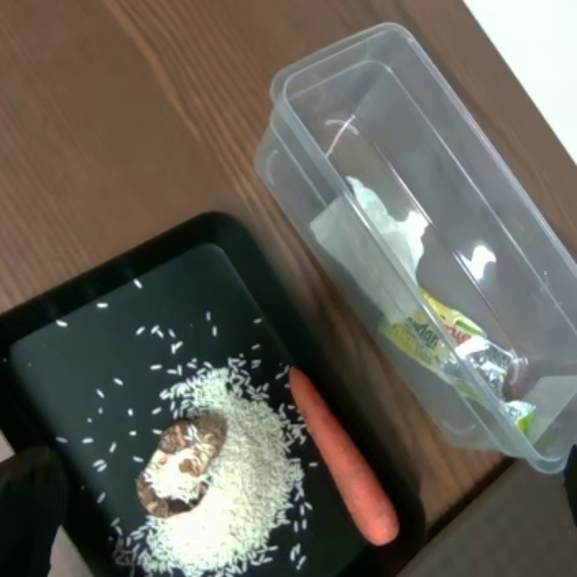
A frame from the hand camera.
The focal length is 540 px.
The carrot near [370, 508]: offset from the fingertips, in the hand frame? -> 3.7 centimeters right / 22.9 centimeters down / 19.0 centimeters forward
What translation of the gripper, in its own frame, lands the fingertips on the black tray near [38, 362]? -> 17.8 centimeters left / 12.3 centimeters down / 21.1 centimeters forward
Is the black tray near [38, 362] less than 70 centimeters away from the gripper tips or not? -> yes
